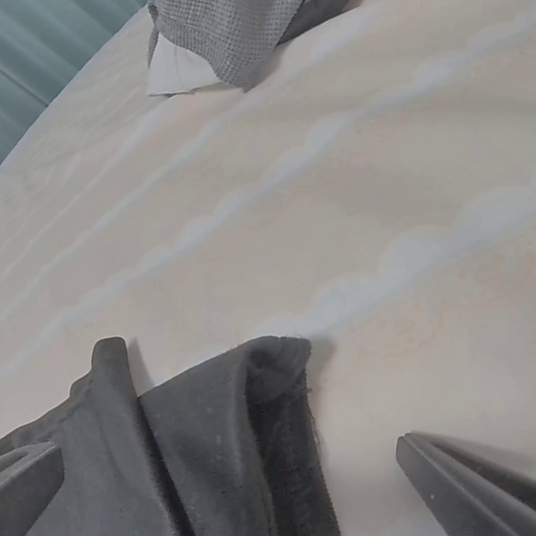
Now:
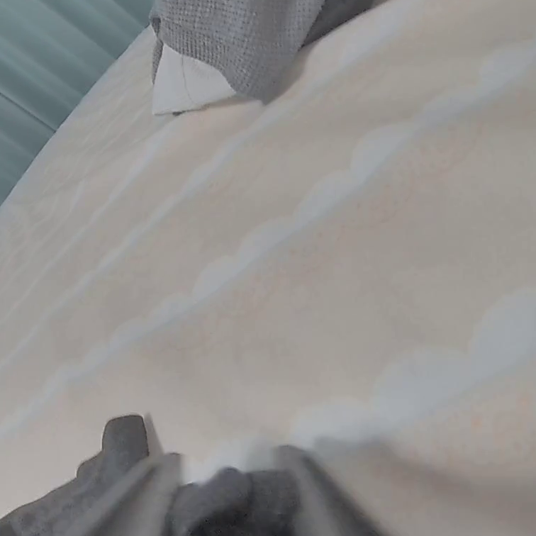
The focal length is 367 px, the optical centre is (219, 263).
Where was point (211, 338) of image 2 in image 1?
[188, 277]
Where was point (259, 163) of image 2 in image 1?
[235, 140]
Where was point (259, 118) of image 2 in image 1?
[238, 103]
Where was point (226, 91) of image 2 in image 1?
[212, 79]
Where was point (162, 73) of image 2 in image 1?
[157, 59]
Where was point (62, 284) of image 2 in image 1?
[59, 245]
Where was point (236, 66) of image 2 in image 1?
[221, 58]
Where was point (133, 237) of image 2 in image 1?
[126, 202]
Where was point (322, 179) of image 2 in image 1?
[283, 154]
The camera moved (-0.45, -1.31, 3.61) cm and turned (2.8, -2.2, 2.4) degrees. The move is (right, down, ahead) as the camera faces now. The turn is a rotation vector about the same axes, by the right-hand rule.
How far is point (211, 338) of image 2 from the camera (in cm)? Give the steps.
In image 1: (188, 277)
Lens distortion: small
With the camera's turn undone = (188, 277) rotated by (-2.8, 2.2, -2.4) degrees = (203, 296)
Shift in y = 296 - 338 = -42 px
Pixels from centre = 296 - 263 = 33 px
Depth = (focal length · move down - pixels from centre · move ahead) / shift = (367 · (-1.31) - 33 · 3.61) / (-42) = (-480.77 - 119.13) / (-42) = -599.9 / (-42) = 14.3 cm
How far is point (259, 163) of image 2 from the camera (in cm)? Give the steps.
In image 1: (235, 140)
Lens distortion: small
With the camera's turn undone = (235, 140) rotated by (-2.8, 2.2, -2.4) degrees = (244, 159)
Shift in x = 244 - 259 = -15 px
Pixels from centre = 244 - 219 = 25 px
Depth = (focal length · move right - pixels from centre · move ahead) / shift = (367 · (-0.45) - 25 · 3.61) / (-15) = (-165.15 - 90.25) / (-15) = -255.4 / (-15) = 17.0 cm
